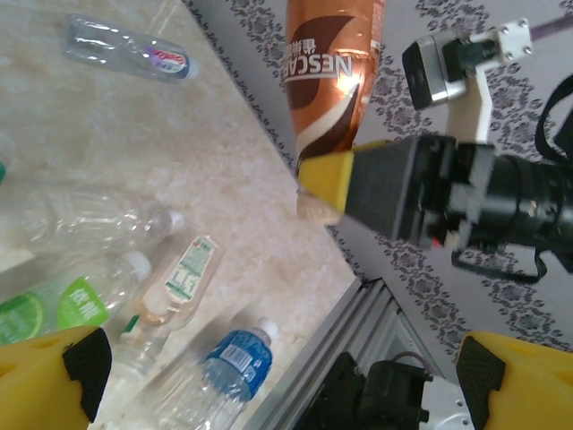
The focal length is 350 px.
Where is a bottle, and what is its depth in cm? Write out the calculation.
Location: (96, 42)
Opposite edges: (66, 33), (198, 70)
Span in the image = sqrt((198 - 66)**2 + (70 - 33)**2) = 137 px
True span ~ 17.8 cm
Distance = focal length * true span / span in the image = 350 * 17.8 / 137 = 45.5 cm
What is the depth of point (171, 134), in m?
0.50
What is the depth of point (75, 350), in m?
0.08
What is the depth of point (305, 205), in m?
0.23
